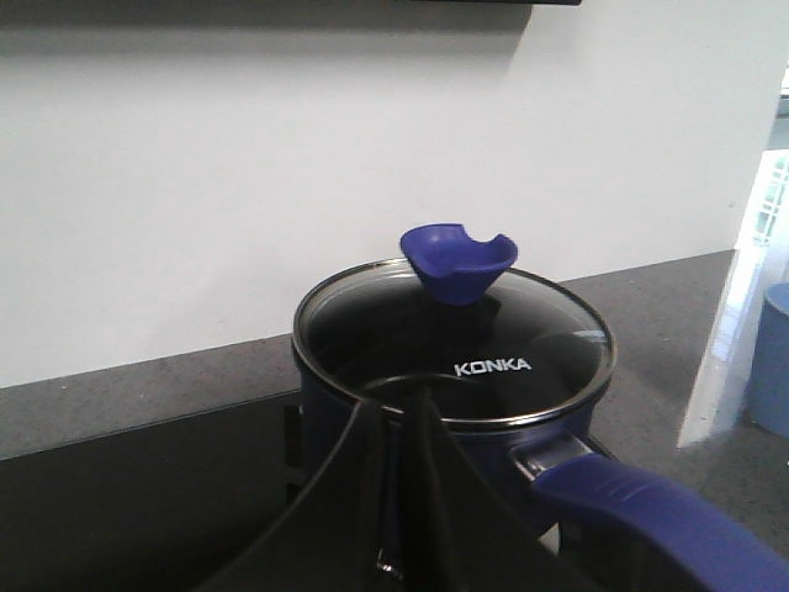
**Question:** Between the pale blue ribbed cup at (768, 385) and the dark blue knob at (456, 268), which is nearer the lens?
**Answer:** The dark blue knob is closest.

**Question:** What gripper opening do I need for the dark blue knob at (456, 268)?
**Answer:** 2.0 inches, roughly.

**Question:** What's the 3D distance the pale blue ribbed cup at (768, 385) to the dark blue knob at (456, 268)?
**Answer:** Somewhere around 13.6 inches.

